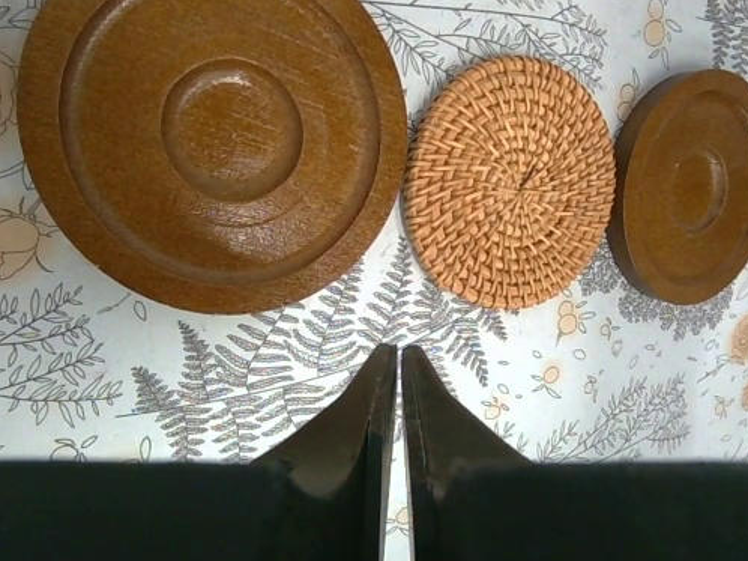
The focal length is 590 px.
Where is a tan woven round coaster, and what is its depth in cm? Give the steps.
Position in the image: (508, 191)
Opposite edges: (470, 299), (552, 65)
Apparent span = sqrt((552 - 470)^2 + (299 - 65)^2) = 248 px
True span: about 9.5 cm
Distance = focal length * true span / apparent span = 590 * 9.5 / 248 = 22.6 cm
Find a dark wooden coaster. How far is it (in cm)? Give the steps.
Position in the image: (212, 98)
Opposite edges: (18, 118), (404, 118)
Apparent span = 404 - 18 = 386 px
True span: about 10.7 cm
Distance = focal length * true span / apparent span = 590 * 10.7 / 386 = 16.4 cm
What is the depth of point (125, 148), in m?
0.159
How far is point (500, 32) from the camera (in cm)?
21.6
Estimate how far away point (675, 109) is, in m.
0.254
